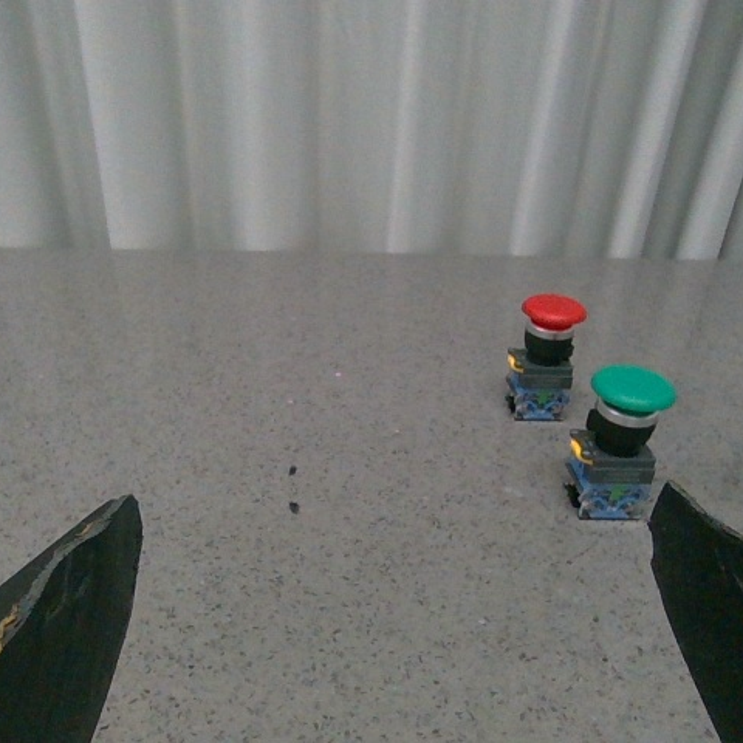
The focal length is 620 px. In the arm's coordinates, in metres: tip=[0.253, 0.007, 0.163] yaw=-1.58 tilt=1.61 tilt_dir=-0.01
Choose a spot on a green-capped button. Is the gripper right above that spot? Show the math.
Green-capped button: pixel (623, 441)
Spot straight below the gripper: below the image
Error right in the image ≈ 0.134 m
Error up in the image ≈ 0.169 m
Image right, in the arm's axes = (cos(yaw), sin(yaw)) = (cos(-1.58), sin(-1.58)) = (-0.009, -1.000)
Image up, in the arm's axes = (-sin(yaw), cos(yaw)) = (1.000, -0.009)
Move = error right × image right + error up × image up = 0.134 × (-0.009, -1.000) + 0.169 × (1.000, -0.009) = (0.168, -0.136) m
Goal = tip + move = (0.253, 0.007) + (0.168, -0.136) = (0.421, -0.129) m
Length of the move = √(0.168² + (-0.136)²) = 0.216 m
Lined up (within 0.02 m)? 0.216 ≥ 0.02, so no
